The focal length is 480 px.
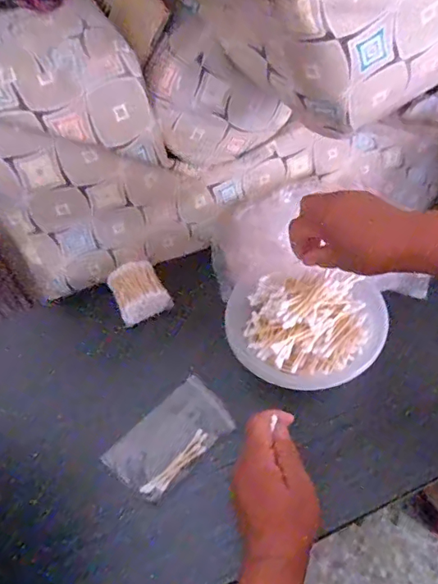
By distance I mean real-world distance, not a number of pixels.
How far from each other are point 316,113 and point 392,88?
0.230 ft

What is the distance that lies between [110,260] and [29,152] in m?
0.175

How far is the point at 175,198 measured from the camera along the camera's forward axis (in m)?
0.588

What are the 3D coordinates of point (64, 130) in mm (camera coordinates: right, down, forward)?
(-143, -150, 461)

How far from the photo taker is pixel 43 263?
57.6cm

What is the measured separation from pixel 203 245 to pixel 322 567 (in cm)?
59.7

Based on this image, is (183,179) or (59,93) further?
(183,179)

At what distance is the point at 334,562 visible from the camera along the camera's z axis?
817 millimetres

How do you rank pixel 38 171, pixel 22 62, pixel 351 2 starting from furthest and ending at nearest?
pixel 38 171 > pixel 22 62 > pixel 351 2

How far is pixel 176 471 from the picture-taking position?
47.5cm

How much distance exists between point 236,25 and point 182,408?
371 millimetres

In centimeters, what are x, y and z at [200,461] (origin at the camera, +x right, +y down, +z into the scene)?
(-1.7, 16.8, 47.9)

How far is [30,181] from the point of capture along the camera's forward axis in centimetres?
49.8

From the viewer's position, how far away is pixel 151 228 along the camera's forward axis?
607 millimetres

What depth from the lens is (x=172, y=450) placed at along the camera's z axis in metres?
0.487

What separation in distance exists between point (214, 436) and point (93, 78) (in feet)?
1.190

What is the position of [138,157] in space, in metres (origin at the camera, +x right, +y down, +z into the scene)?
(-0.084, -0.143, 0.517)

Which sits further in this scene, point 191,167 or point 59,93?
point 191,167

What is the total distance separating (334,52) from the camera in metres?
0.373

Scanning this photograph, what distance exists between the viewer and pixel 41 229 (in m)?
0.547

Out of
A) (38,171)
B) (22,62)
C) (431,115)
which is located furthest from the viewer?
(431,115)

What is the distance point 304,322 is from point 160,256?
247 millimetres

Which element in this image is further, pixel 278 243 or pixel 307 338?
pixel 278 243
